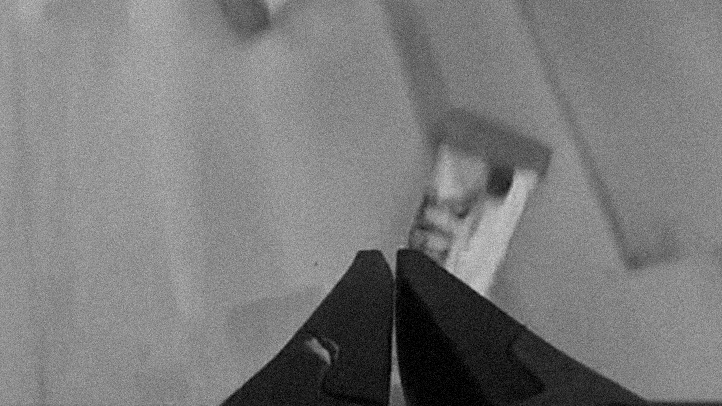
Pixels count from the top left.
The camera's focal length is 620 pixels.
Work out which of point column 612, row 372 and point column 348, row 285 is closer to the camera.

point column 348, row 285

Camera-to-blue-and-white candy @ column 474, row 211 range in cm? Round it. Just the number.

18

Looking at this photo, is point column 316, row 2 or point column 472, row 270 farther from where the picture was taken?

point column 316, row 2

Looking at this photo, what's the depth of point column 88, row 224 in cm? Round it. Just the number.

20

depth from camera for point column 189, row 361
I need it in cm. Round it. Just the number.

18

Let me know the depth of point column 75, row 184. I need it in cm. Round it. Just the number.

20

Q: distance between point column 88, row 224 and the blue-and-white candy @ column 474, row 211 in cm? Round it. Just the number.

12

